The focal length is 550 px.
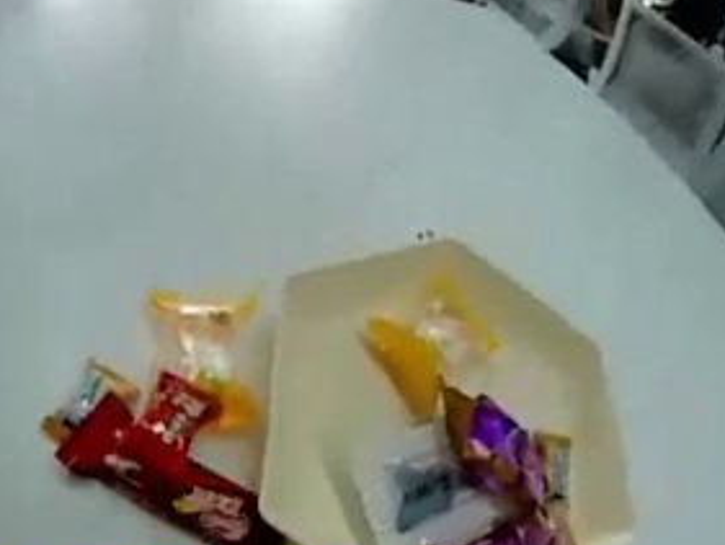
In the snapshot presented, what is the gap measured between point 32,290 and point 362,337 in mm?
170

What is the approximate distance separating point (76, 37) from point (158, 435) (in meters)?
0.392

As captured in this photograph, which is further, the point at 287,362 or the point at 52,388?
the point at 287,362

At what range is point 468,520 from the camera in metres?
0.228

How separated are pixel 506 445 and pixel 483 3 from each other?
2.165 metres

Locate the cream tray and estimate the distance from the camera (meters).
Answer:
(334, 362), 0.266 meters

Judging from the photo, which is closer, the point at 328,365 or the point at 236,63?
the point at 328,365

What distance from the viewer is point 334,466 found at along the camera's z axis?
0.231m

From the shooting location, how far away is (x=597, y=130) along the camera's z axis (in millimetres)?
690

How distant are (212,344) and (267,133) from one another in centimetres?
20.7

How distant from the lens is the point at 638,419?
34.2 cm

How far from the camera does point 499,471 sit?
0.230 meters

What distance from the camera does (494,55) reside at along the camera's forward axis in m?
0.723

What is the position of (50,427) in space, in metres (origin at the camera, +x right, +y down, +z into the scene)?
(-0.126, 0.064, 0.191)

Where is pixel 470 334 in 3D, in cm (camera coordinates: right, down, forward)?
(5.9, 3.2, 28.8)

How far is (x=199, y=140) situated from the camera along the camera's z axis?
0.357 meters

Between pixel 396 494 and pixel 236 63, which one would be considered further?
pixel 236 63

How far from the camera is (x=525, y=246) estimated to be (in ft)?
1.357
